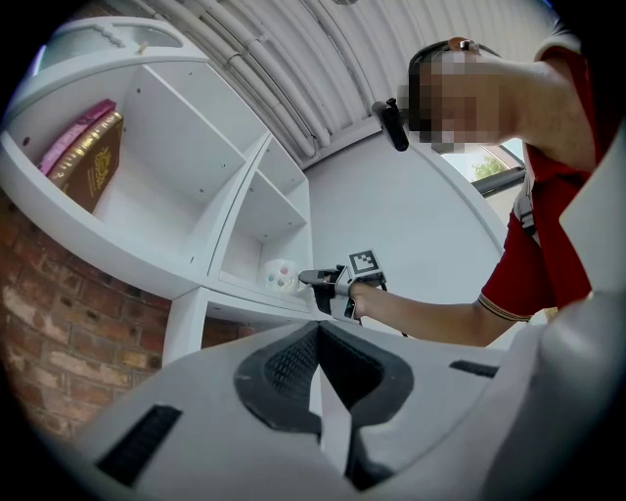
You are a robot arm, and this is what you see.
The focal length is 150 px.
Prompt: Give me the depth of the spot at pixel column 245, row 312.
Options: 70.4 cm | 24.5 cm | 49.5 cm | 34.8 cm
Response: 24.5 cm

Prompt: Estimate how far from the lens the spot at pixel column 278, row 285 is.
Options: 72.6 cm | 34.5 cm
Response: 34.5 cm

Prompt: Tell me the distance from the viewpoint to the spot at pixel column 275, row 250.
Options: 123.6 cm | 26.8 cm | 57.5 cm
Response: 57.5 cm

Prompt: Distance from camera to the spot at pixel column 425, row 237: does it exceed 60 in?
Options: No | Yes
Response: No

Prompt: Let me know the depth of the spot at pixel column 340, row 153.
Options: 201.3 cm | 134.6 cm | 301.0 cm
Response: 134.6 cm

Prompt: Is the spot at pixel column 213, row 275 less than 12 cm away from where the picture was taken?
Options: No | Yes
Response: No

